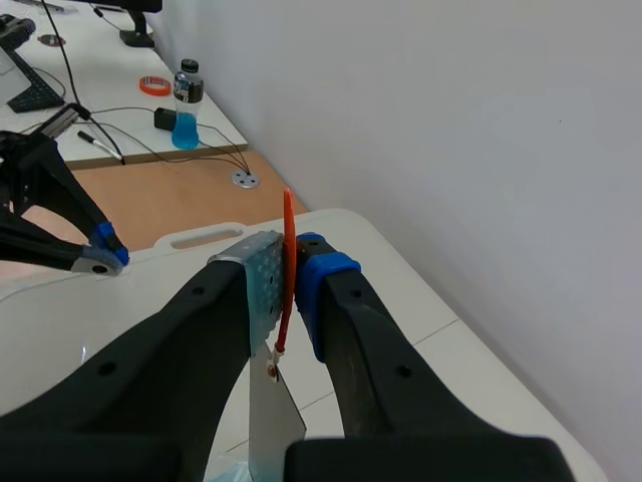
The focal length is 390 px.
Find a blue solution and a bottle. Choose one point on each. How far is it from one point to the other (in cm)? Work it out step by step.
Blue solution: pixel (184, 135), depth ≈ 102.9 cm
Bottle: pixel (188, 82), depth ≈ 91.9 cm
Gap across the image ≈ 10.6 cm
Depth gap = 102.9 - 91.9 = 11.0 cm
Distance = sqrt(gap across the image^2 + depth gap^2) = sqrt(10.6^2 + 11.0^2) = 15.3 cm
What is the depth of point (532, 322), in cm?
61.5
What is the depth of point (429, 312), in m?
0.565
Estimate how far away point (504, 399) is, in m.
0.493
